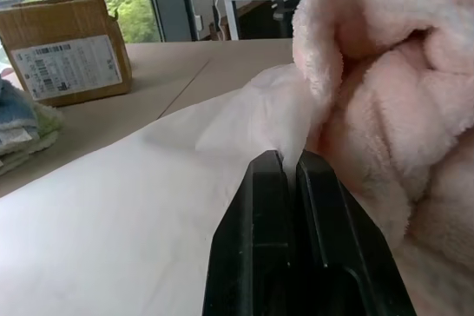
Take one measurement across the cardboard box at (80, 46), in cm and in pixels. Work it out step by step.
Real size ≈ 14.2 cm
Edges: (10, 61), (122, 38)
Size in the image = √((122 - 10)² + (61 - 38)²) = 114 px
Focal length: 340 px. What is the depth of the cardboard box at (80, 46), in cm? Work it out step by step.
Distance = focal length × real size / size in the image = 340 × 14.2 / 114 = 42.4 cm
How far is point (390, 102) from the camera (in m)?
0.087
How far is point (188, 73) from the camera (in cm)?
54.1
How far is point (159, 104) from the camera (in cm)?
45.6
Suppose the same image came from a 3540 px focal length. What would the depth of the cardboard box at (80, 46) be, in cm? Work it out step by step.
Distance = focal length × real size / size in the image = 3540 × 14.2 / 114 = 440.9 cm
